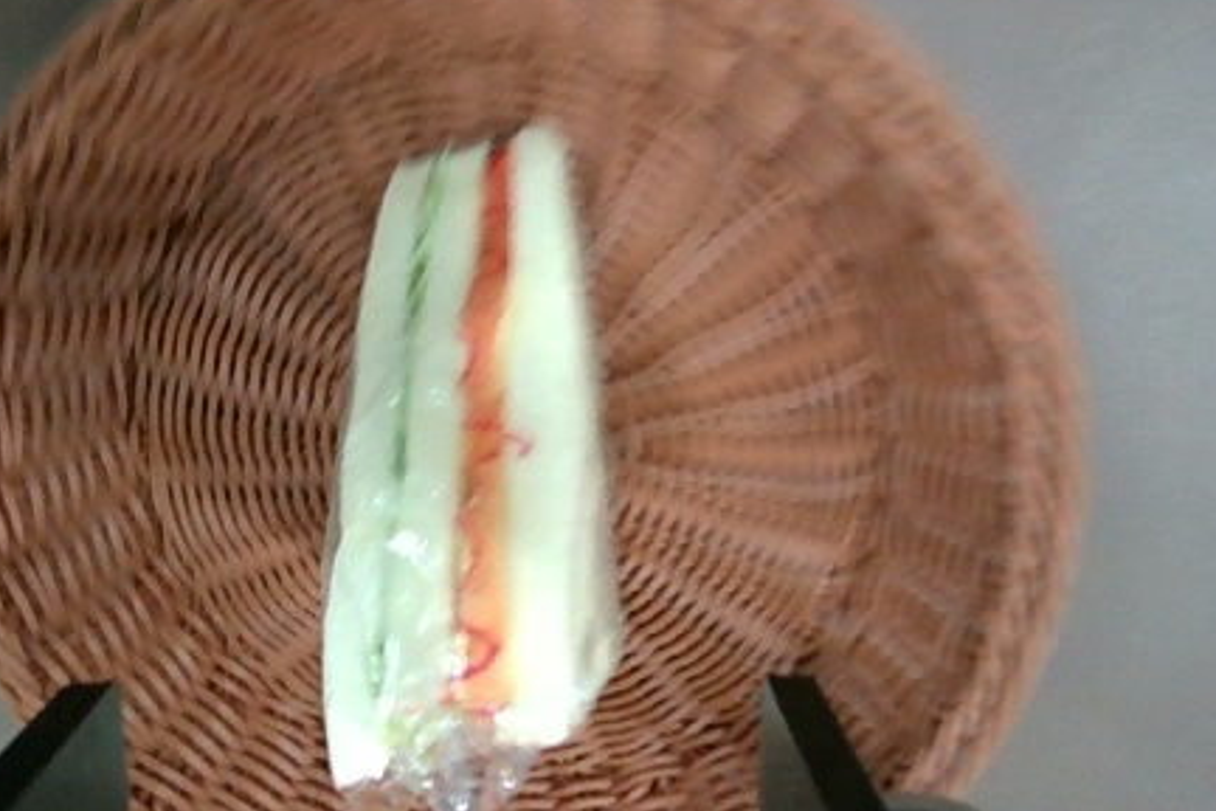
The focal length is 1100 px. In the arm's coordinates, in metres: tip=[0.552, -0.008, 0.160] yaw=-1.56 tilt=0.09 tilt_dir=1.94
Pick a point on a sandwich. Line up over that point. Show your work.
Sandwich: pixel (474, 460)
Going straight down, the gripper lands at: (560, 516)
Offset right in the picture ≈ -0.019 m
Offset up in the picture ≈ 0.011 m
Picture right, in the arm's axes = (cos(yaw), sin(yaw)) = (cos(-1.56), sin(-1.56)) = (0.011, -1.000)
Picture up, in the arm's axes = (-sin(yaw), cos(yaw)) = (1.000, 0.011)
Move = offset right × picture right + offset up × picture up = -0.019 × (0.011, -1.000) + 0.011 × (1.000, 0.011) = (0.011, 0.019) m
Goal = tip + move = (0.552, -0.008) + (0.011, 0.019) = (0.563, 0.011) m
Length of the move = √(0.011² + 0.019²) = 0.022 m
Lined up before moving (within 0.02 m)? 0.022 ≥ 0.02, so no
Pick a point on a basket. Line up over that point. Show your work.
Basket: pixel (812, 375)
Going straight down, the gripper lands at: (560, 516)
Offset right in the picture ≈ 0.061 m
Offset up in the picture ≈ 0.013 m
Picture right, in the arm's axes = (cos(yaw), sin(yaw)) = (cos(-1.56), sin(-1.56)) = (0.011, -1.000)
Picture up, in the arm's axes = (-sin(yaw), cos(yaw)) = (1.000, 0.011)
Move = offset right × picture right + offset up × picture up = 0.061 × (0.011, -1.000) + 0.013 × (1.000, 0.011) = (0.014, -0.061) m
Goal = tip + move = (0.552, -0.008) + (0.014, -0.061) = (0.566, -0.069) m
Length of the move = √(0.014² + (-0.061)²) = 0.063 m
Lined up before moving (within 0.02 m)? 0.063 ≥ 0.02, so no
